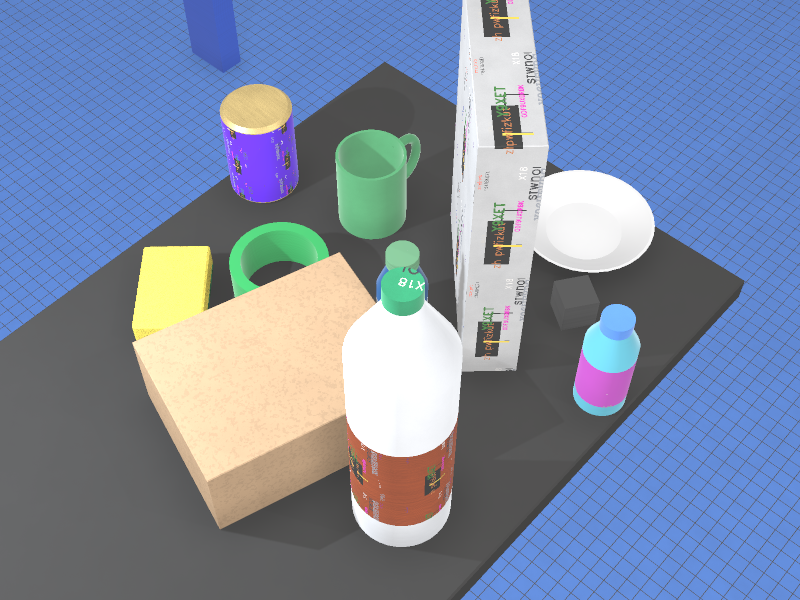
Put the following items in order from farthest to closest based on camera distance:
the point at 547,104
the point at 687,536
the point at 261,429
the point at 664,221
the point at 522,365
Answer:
the point at 547,104 > the point at 664,221 > the point at 687,536 > the point at 522,365 > the point at 261,429

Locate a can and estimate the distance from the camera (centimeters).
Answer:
(260, 142), 116.3 centimeters

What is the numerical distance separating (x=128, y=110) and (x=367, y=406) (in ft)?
6.616

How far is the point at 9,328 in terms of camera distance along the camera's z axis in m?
2.295

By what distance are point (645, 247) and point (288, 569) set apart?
0.488 meters

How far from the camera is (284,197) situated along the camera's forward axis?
49.00 inches

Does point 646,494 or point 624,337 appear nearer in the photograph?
point 624,337

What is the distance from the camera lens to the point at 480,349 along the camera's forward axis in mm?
1077

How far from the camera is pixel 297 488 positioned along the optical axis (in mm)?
1024

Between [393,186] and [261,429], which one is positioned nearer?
[261,429]

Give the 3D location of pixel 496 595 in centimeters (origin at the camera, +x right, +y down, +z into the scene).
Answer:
(16.4, 50.3, 195.4)

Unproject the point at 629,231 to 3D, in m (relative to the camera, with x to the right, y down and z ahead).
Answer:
(0.241, -0.072, 1.205)

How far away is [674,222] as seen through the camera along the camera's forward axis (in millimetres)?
2472

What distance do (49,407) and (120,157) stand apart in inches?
62.71

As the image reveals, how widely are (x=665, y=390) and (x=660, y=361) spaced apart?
1130mm

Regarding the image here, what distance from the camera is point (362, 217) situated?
1.183 meters

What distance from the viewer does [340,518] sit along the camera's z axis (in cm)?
101.1

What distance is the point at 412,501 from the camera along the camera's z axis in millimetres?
930

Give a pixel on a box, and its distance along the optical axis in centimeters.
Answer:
(259, 387), 99.1 centimeters
